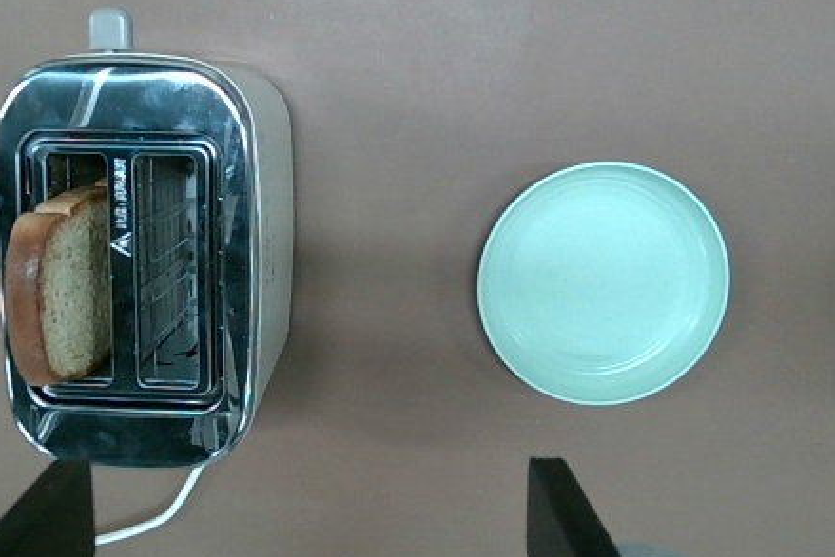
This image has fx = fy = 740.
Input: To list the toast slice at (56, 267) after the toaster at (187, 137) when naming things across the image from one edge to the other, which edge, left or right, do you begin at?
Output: Right.
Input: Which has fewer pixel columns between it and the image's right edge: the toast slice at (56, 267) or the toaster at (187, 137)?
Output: The toaster.
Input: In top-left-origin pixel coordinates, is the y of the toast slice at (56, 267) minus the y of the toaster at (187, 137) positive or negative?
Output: Positive.
